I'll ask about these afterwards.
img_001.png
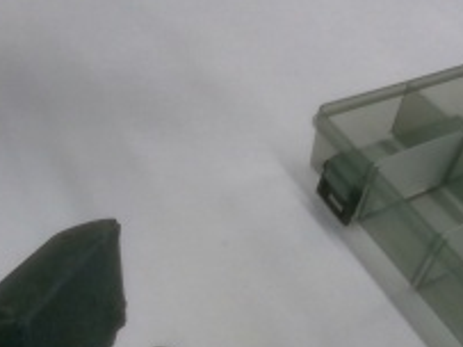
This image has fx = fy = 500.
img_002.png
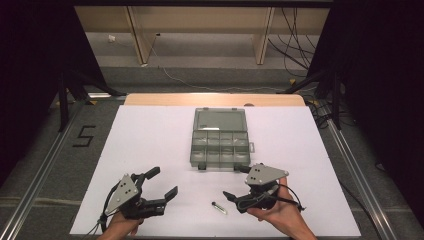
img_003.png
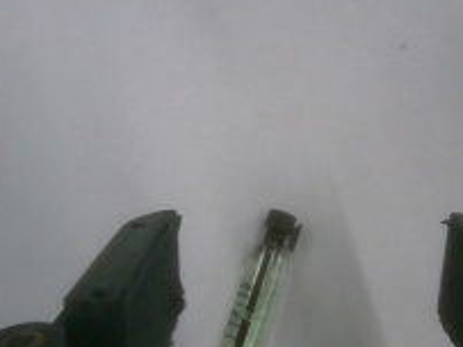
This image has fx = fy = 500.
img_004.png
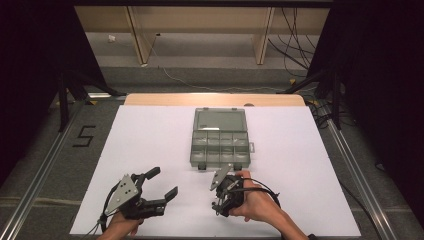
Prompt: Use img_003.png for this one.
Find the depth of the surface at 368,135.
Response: 148 millimetres

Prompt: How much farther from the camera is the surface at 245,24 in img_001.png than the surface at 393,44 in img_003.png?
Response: 247 millimetres

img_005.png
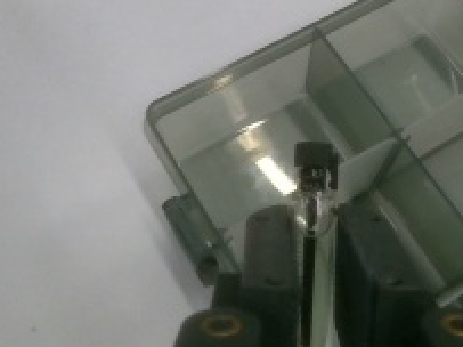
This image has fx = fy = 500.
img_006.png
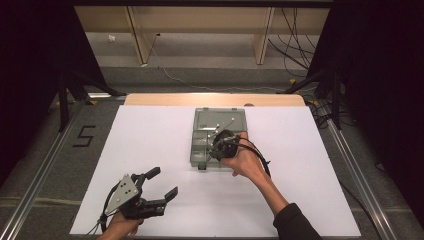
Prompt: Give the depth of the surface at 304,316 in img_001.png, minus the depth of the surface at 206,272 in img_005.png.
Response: 66 millimetres

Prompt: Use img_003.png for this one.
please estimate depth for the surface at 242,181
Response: 146 millimetres

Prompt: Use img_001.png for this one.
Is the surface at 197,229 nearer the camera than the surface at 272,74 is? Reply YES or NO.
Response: YES

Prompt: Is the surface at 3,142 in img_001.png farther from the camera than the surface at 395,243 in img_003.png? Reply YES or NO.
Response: YES

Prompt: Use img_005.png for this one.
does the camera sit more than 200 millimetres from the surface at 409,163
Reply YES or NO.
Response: NO

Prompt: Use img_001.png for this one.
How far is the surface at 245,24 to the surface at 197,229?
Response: 209 millimetres

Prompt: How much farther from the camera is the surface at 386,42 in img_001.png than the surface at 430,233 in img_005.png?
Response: 232 millimetres

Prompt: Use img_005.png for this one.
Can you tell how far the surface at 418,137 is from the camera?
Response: 165 millimetres

